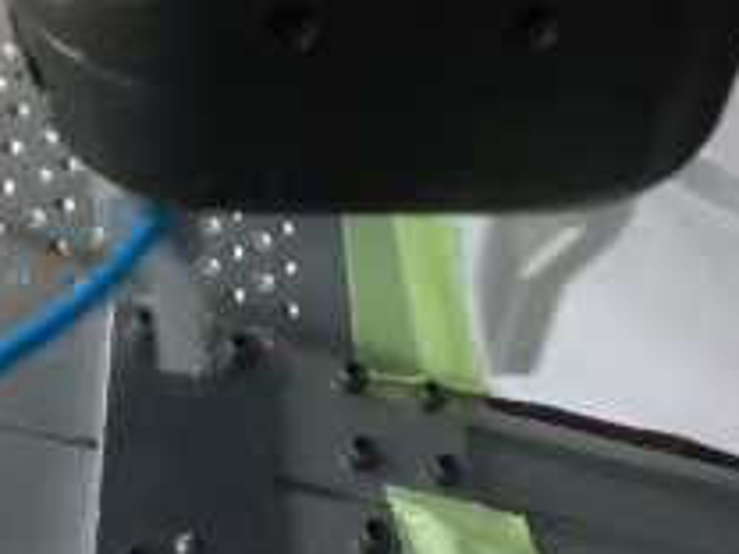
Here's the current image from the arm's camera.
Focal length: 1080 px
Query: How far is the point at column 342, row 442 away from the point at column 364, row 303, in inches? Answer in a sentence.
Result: A string stretched from the point at column 342, row 442 to the point at column 364, row 303 would measure 2.6 in.
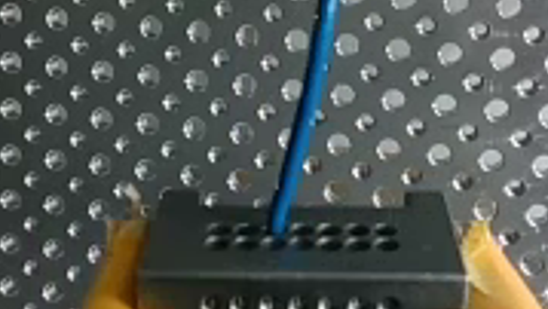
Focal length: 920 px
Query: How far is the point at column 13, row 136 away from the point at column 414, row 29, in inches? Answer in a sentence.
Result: A string stretched from the point at column 13, row 136 to the point at column 414, row 29 would measure 6.9 in.
